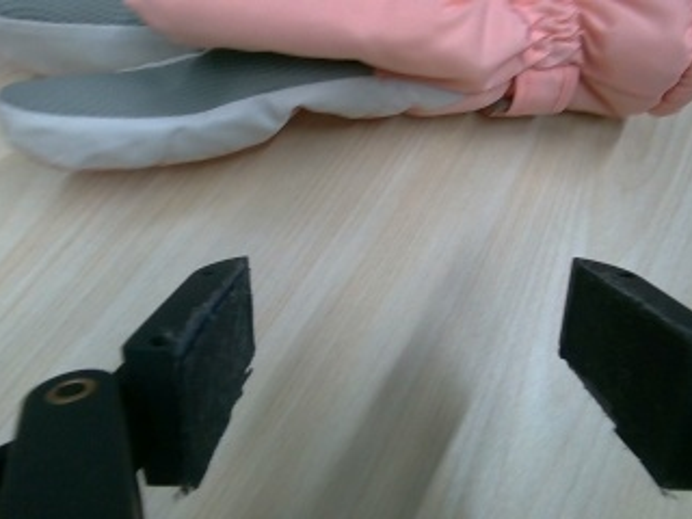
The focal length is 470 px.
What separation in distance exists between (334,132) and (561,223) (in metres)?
0.082

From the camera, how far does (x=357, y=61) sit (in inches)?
5.37

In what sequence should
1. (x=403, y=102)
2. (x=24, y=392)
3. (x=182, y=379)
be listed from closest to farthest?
(x=182, y=379) < (x=24, y=392) < (x=403, y=102)

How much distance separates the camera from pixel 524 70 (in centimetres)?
14.3

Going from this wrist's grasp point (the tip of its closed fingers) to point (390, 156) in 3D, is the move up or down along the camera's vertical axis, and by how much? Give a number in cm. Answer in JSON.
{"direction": "up", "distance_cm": 4.2}

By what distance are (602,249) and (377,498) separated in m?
0.105

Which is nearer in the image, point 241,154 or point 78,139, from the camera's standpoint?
point 78,139

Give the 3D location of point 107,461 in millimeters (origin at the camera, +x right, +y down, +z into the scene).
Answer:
(-27, 23, 54)

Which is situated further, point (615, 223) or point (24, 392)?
point (615, 223)

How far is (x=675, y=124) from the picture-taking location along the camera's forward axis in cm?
17.6

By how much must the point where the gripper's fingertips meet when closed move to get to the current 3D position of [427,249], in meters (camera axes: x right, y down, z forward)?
(0.010, -0.011, 0.031)

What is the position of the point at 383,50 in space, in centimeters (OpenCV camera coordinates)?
(1.0, -5.5, 12.3)

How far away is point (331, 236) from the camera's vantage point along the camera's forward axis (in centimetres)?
14.3

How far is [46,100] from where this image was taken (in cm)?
11.9

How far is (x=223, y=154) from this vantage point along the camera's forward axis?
14.1 cm

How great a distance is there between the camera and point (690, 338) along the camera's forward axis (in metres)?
0.065

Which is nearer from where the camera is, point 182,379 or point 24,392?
point 182,379

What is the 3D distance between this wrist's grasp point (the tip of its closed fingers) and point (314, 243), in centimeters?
4.0

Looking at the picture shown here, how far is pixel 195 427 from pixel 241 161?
3.83 inches

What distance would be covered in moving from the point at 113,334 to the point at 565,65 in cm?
15.4

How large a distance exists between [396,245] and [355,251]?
13mm

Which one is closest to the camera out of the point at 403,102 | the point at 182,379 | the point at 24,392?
the point at 182,379

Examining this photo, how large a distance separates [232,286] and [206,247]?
0.056 meters

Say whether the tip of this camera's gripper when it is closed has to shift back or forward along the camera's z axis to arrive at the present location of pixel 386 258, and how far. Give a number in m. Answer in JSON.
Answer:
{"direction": "forward", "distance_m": 0.029}

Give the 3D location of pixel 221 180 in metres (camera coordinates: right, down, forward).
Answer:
(-0.038, -0.024, 0.147)

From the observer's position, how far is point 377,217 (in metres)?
0.147

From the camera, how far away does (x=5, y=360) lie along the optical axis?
0.121 metres
